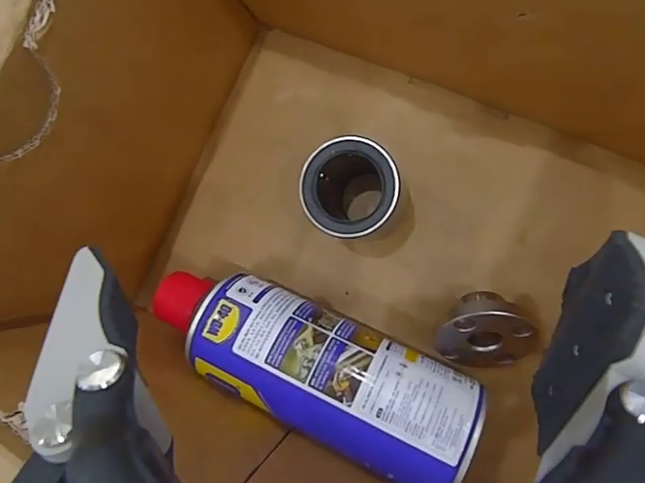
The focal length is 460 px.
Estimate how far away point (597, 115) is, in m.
0.225
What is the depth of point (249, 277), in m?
0.271
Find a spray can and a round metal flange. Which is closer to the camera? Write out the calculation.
Spray can: at (380, 403), depth ≈ 22.6 cm
Round metal flange: at (483, 331), depth ≈ 24.9 cm
Depths: 22.6 < 24.9
Closer: spray can
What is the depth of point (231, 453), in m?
0.217
